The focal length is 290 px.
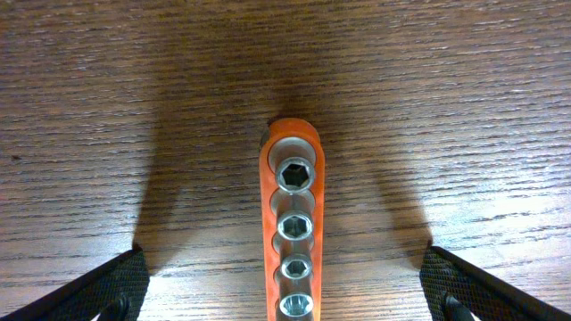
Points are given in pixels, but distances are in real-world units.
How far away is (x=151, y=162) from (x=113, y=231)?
1.14 inches

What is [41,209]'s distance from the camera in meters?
0.09

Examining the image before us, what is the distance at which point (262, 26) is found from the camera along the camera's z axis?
0.227 ft

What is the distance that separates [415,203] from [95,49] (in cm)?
9.8

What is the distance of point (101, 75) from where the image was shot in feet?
0.24

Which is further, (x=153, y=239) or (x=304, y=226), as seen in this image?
(x=153, y=239)

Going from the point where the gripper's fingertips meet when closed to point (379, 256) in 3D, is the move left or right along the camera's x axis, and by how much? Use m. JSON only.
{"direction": "right", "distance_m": 0.032}

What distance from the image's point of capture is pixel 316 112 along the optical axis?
7.8 cm

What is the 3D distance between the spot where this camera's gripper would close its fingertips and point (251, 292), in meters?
0.02

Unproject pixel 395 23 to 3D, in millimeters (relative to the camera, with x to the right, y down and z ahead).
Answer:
(26, -33, 69)

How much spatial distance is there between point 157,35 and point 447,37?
7.1 cm

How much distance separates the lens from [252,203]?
0.09m

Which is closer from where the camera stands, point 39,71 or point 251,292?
point 39,71

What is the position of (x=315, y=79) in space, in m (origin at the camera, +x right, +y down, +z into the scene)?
(0.007, -0.021, 0.074)

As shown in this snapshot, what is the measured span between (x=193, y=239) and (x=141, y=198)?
21mm

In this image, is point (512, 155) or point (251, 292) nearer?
point (512, 155)

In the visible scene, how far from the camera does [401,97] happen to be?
7.6 centimetres

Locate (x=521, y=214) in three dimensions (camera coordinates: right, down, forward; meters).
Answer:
(0.075, 0.017, 0.091)

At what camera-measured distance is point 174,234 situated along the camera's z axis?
0.09 meters

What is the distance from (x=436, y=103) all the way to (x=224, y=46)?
0.06 metres

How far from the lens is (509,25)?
0.228ft

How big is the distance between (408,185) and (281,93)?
47mm

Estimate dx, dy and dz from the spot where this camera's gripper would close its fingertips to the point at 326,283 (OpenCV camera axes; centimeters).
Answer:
(1.5, 0.9, 0.6)

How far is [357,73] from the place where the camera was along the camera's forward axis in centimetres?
7.4
